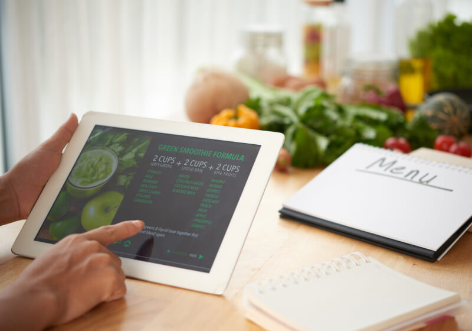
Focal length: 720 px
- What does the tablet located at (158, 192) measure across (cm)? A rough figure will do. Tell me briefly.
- Roughly 23 cm.
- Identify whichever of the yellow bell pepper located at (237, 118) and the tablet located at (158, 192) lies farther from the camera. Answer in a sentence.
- The yellow bell pepper is farther.
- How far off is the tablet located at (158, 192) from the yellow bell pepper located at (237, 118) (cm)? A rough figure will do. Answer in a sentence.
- I'd say 38 cm.
